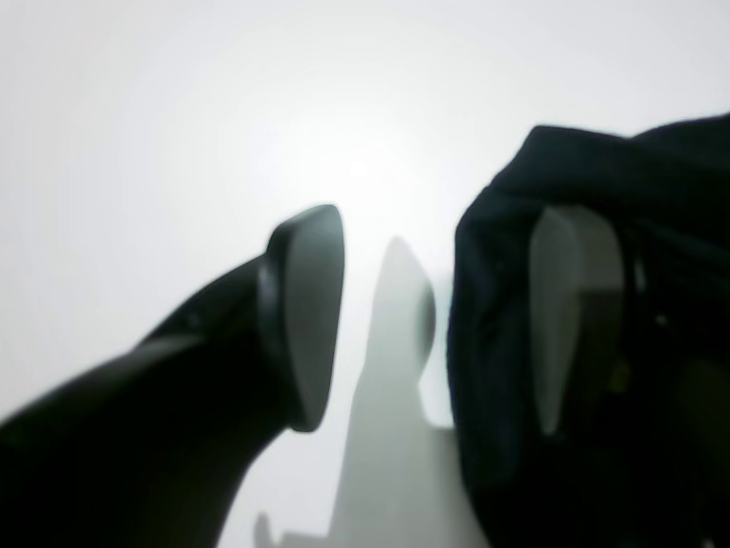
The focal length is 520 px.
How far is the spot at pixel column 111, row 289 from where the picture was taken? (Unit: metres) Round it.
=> Close to 0.17 metres.
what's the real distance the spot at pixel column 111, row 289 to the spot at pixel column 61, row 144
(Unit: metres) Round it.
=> Close to 0.05 metres.
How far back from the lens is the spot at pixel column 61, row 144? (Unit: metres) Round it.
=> Estimated at 0.17 metres.
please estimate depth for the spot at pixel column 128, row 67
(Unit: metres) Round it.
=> 0.17 metres.
